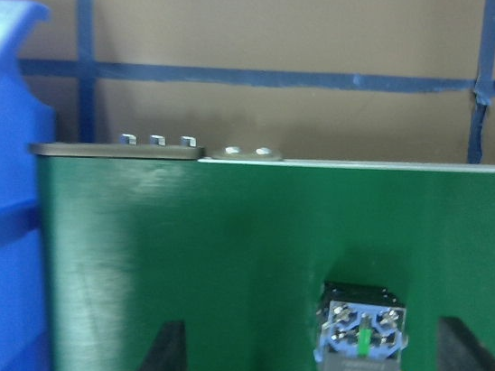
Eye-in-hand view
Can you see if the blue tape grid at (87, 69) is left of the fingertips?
Yes.

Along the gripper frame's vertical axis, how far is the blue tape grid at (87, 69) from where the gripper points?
Up by 11.3 cm.

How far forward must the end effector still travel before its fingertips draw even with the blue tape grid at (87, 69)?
11.1 cm.

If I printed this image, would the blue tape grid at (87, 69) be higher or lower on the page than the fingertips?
Higher.

